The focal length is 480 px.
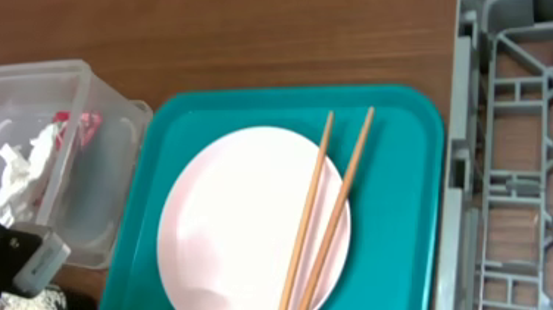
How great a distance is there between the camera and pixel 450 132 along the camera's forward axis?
10.82 inches

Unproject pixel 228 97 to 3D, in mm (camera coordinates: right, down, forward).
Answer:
(-48, -57, 475)

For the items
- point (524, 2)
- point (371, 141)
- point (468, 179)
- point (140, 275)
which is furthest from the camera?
point (140, 275)

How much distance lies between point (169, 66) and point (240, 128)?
14.2 cm

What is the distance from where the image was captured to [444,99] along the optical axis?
1.286ft

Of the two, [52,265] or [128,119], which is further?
[128,119]

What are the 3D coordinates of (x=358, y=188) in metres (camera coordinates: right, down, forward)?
(0.067, 0.028, 0.393)

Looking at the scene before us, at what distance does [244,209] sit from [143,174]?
0.431ft

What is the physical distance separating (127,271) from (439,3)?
15.15 inches

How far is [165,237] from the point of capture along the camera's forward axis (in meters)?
0.440

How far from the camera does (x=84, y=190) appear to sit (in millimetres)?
475

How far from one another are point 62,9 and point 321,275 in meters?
0.576

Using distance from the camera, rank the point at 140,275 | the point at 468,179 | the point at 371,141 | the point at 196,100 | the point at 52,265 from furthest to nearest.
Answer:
the point at 196,100, the point at 140,275, the point at 371,141, the point at 52,265, the point at 468,179

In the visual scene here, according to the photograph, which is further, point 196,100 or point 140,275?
point 196,100

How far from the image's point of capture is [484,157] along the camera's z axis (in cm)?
34.3

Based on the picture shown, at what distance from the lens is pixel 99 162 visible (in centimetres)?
48.2

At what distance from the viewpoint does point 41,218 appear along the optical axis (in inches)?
15.76

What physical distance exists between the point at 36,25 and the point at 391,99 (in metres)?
0.578

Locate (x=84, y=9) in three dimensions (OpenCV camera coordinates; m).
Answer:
(-0.272, -0.206, 0.674)

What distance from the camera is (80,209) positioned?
0.474 meters

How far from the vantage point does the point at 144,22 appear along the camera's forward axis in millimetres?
601

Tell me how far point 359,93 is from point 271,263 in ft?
0.531

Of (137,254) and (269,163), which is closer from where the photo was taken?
(269,163)
